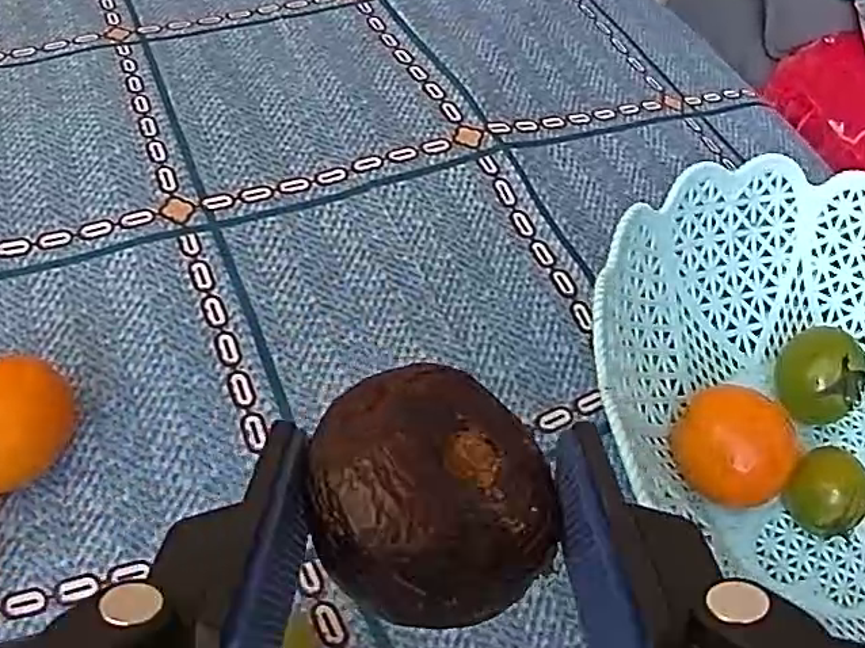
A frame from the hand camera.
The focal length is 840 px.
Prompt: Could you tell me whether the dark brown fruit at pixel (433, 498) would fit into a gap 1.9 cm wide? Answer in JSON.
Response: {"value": false}

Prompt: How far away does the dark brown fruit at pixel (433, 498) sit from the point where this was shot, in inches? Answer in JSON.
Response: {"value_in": 4}

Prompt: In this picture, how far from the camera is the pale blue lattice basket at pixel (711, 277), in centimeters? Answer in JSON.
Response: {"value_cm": 29}

